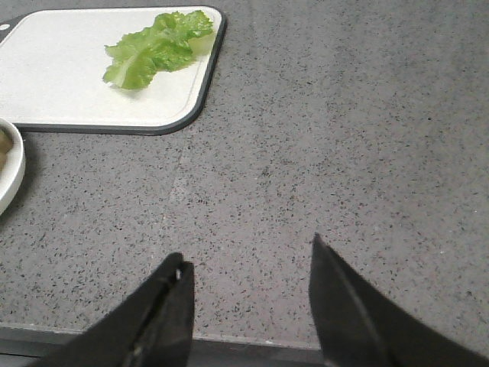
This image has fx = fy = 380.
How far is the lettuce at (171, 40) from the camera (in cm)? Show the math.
Real size ~ 14.7 cm
Endpoints: (104, 79), (209, 19)
Size in pixels = sqrt((209 - 104)**2 + (79 - 19)**2) = 121 px
Distance from the camera = focal length * real size / size in pixels = 380 * 14.7 / 121 = 46.2 cm
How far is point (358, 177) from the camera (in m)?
0.329
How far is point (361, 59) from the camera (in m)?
0.431
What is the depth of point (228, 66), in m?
0.447
